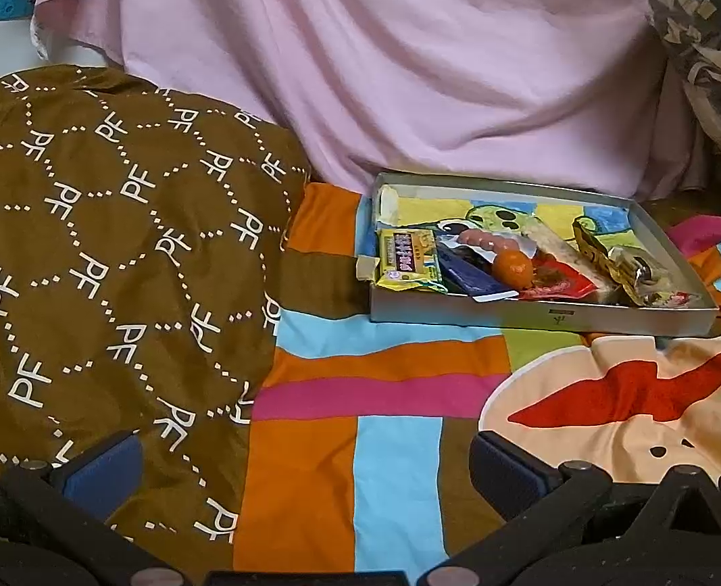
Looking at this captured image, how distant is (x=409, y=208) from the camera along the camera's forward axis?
1.977 feet

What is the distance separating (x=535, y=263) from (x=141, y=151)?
385 millimetres

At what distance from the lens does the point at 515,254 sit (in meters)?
0.430

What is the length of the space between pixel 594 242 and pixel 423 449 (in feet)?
0.850

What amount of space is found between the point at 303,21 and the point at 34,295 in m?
0.439

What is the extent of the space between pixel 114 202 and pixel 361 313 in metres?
0.235

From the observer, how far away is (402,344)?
1.373 feet

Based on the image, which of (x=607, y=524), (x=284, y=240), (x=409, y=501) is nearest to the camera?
(x=607, y=524)

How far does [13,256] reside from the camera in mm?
301

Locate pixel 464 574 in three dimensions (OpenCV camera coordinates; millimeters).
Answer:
(15, 38, 61)

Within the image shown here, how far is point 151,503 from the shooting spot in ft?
0.800

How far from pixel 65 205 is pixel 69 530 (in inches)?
13.96

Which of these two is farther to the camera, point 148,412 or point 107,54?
point 107,54

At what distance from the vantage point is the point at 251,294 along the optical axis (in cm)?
39.8

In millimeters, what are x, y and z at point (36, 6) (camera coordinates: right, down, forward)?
(-389, -367, 460)

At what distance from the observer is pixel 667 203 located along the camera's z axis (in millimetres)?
589

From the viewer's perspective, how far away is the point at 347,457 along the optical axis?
32.6 centimetres

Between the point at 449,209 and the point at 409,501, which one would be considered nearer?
the point at 409,501

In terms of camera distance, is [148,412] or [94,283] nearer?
[148,412]

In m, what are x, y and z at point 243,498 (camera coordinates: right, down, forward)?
(-0.071, 0.128, 0.290)

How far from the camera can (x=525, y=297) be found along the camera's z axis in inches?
16.09

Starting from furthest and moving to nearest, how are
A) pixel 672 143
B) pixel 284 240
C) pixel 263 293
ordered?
pixel 672 143 → pixel 284 240 → pixel 263 293

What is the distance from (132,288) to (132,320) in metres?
0.035
